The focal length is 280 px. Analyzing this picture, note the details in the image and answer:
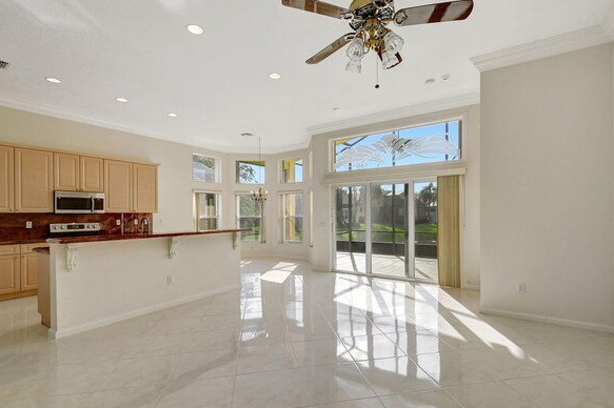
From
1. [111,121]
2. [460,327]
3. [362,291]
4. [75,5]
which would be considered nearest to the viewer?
[75,5]

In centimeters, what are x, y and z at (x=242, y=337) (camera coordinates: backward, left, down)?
(-320, 72, 151)

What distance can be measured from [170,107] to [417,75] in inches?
175

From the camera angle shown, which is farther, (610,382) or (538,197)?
(538,197)

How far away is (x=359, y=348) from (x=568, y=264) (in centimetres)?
275

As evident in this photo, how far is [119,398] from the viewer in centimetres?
217

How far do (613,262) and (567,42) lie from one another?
2.62 meters

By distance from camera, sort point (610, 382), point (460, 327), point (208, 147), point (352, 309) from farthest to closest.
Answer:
point (208, 147) > point (352, 309) > point (460, 327) > point (610, 382)

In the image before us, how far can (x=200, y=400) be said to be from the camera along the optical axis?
213 centimetres

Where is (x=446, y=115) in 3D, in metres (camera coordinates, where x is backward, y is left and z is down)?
(-5.22, -2.63, -1.68)

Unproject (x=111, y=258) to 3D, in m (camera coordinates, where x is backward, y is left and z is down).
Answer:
(-3.76, 2.55, 0.71)

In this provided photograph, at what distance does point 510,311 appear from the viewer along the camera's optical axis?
143 inches

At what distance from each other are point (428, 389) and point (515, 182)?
2873 mm

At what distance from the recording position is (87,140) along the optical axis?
19.4ft

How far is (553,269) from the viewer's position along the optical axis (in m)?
3.37

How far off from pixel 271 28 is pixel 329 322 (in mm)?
3552

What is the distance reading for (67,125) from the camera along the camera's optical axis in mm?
5673

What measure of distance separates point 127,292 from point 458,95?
20.0 feet

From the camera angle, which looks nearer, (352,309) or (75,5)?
(75,5)

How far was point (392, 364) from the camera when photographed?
8.38 feet

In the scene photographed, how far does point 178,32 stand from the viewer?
319 centimetres

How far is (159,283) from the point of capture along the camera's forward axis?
13.9ft

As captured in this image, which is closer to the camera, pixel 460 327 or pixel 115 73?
pixel 460 327
